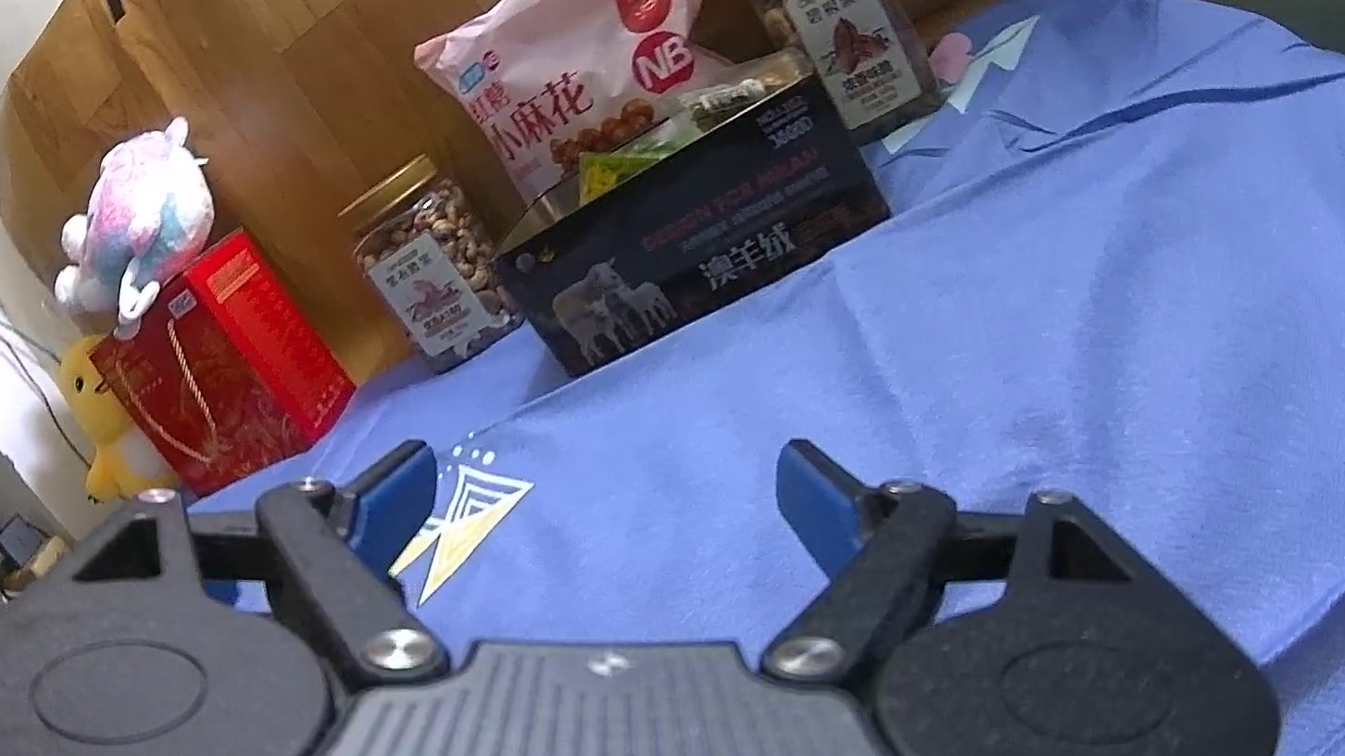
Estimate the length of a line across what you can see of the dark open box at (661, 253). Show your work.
Physical span ~ 20.3 cm
Opposite edges: (532, 329), (855, 140)
Span in pixels = sqrt((855 - 532)**2 + (329 - 140)**2) = 374 px
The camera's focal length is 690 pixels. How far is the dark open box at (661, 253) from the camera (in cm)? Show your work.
Depth = focal length * physical span / span in pixels = 690 * 20.3 / 374 = 37.5 cm
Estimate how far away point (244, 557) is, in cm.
8.1
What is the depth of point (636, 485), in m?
0.271
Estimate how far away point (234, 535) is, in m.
0.080
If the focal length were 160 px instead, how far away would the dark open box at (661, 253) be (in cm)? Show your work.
Depth = focal length * physical span / span in pixels = 160 * 20.3 / 374 = 8.7 cm
